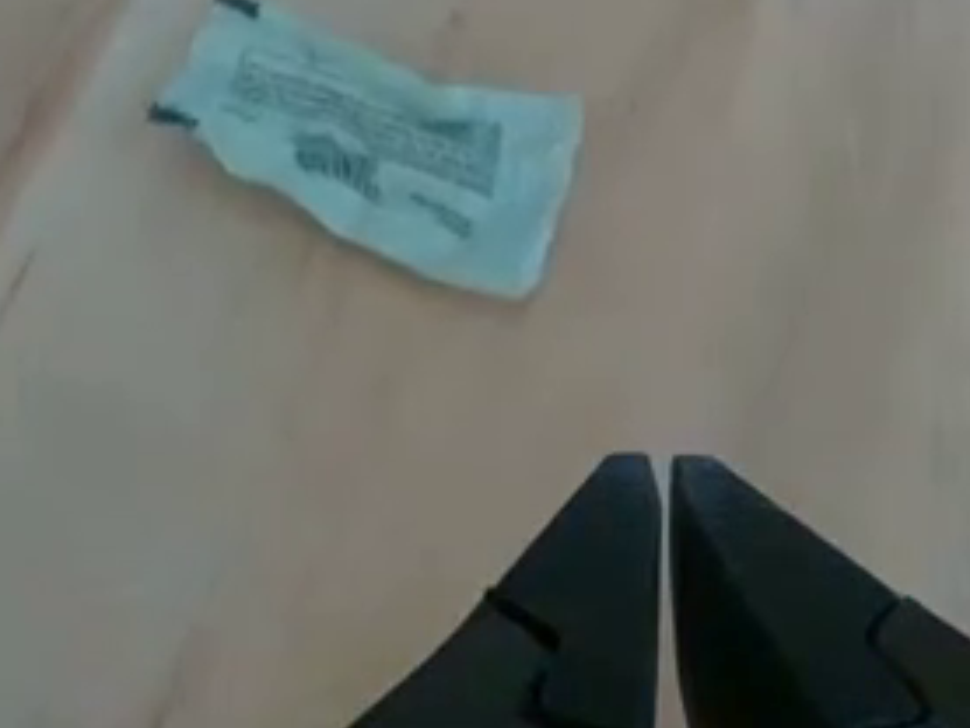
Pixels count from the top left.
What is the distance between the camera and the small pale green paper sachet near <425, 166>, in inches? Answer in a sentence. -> Along the camera's viewing axis, the small pale green paper sachet near <425, 166> is 6.4 in out.
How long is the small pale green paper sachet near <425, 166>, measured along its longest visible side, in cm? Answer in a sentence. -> The physical length of the small pale green paper sachet near <425, 166> comes to roughly 5.7 cm.
